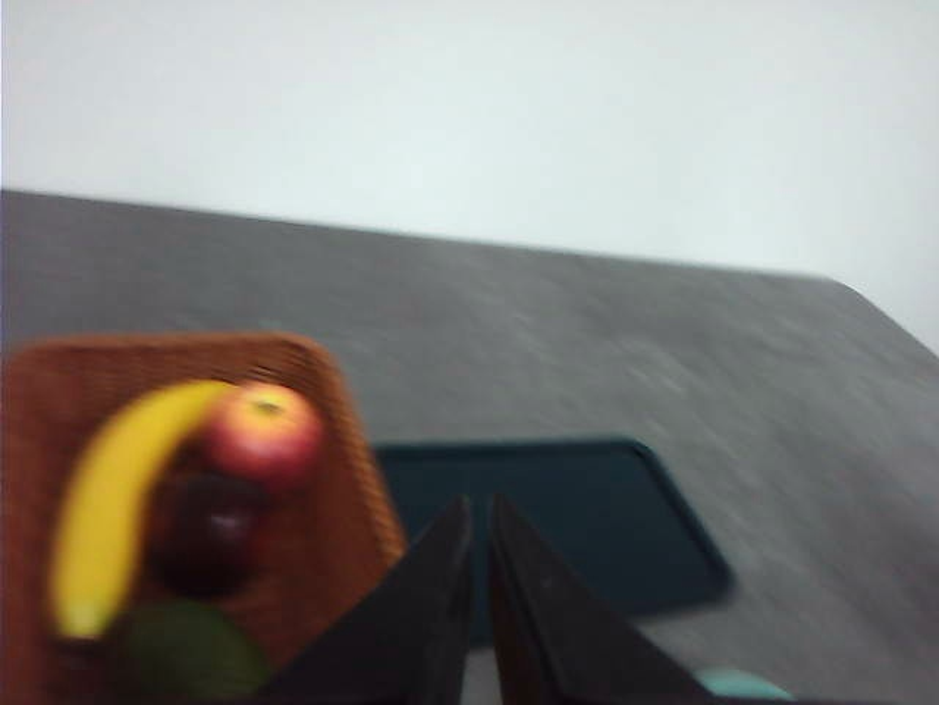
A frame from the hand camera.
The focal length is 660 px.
Please state the horizontal and vertical adjustment that aligns the gripper's axis with the avocado at (192, 649).
1) right 5 inches / up 6 inches
2) left 5 inches / down 6 inches
3) left 5 inches / up 6 inches
4) right 5 inches / down 6 inches
2
how much left or right till im lined up with the banana at (110, 492)
1) right 8 inches
2) left 8 inches
2
